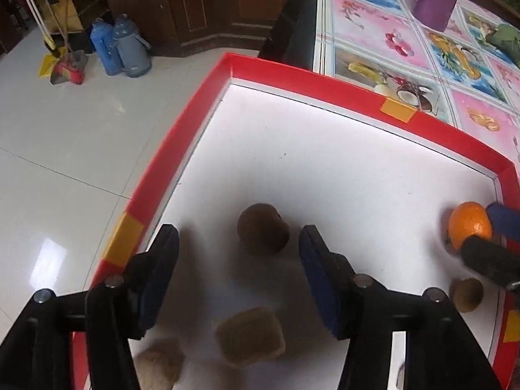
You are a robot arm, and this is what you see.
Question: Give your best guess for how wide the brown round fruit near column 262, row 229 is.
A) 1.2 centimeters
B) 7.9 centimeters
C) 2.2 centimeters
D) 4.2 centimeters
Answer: C) 2.2 centimeters

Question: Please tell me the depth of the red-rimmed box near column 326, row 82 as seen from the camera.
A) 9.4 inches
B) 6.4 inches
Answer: B) 6.4 inches

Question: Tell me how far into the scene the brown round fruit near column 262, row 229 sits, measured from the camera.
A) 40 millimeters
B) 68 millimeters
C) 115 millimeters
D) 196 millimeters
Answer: C) 115 millimeters

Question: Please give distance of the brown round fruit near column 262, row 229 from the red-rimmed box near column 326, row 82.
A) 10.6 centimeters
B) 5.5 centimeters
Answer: A) 10.6 centimeters

